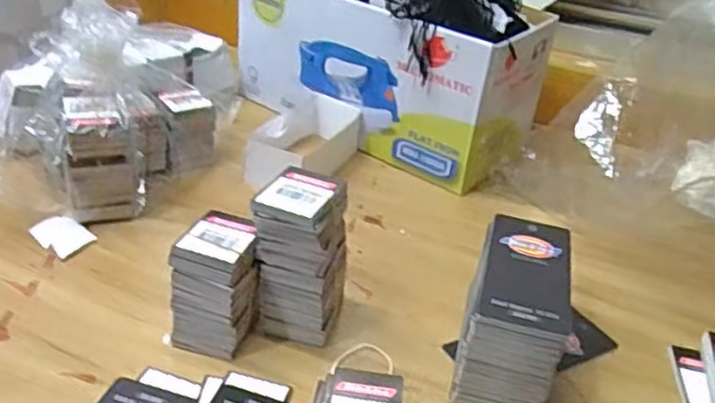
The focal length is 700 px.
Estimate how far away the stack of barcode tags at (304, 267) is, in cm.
42.0
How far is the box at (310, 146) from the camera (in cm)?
59.6
